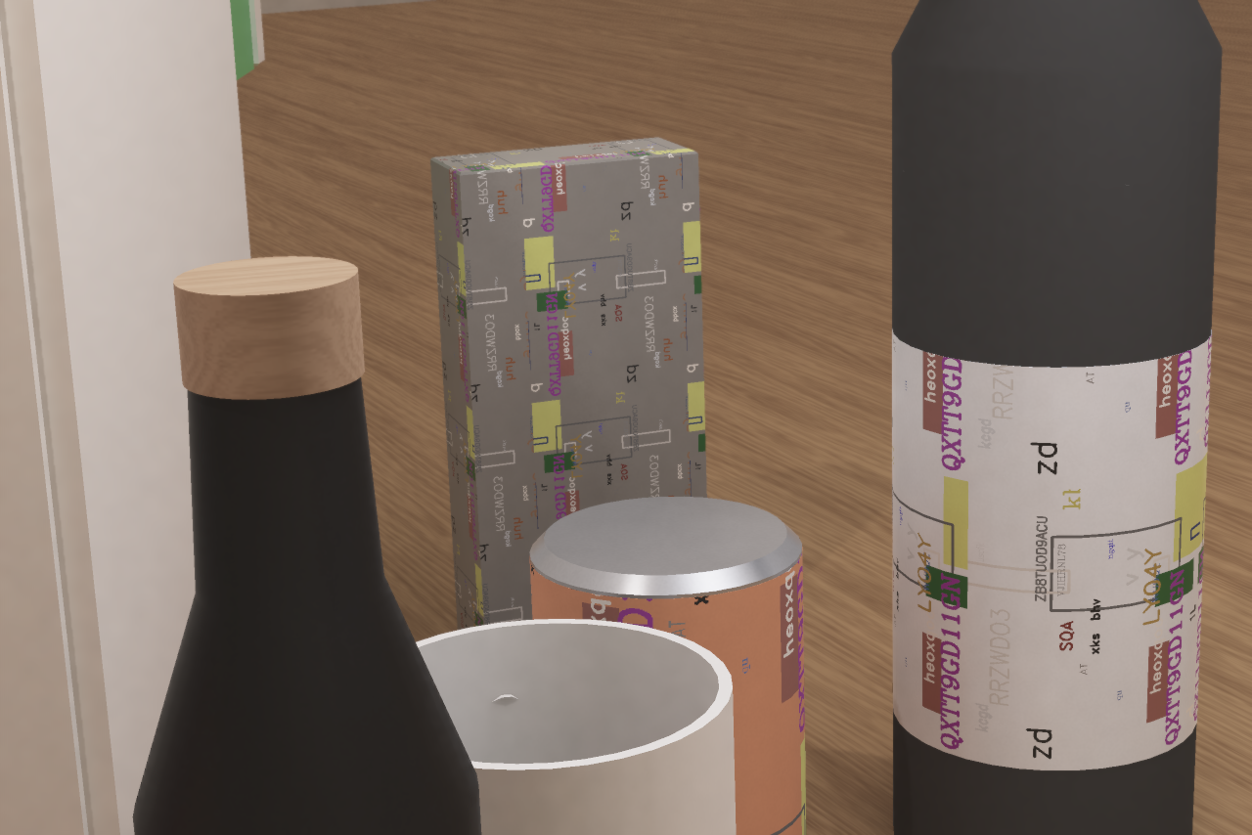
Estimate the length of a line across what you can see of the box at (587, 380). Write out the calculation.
Actual size ≈ 9.1 cm
Edges: (444, 389), (703, 374)
Size in pixels = sqrt((703 - 444)^2 + (389 - 374)^2) = 259 px
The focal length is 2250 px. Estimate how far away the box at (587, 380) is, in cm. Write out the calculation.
Depth = focal length * actual size / size in pixels = 2250 * 9.1 / 259 = 79.1 cm
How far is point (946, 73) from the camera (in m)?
0.58
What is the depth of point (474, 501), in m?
0.78
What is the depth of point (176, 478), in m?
0.60
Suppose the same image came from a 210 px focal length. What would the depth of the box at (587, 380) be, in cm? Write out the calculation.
Depth = focal length * actual size / size in pixels = 210 * 9.1 / 259 = 7.4 cm
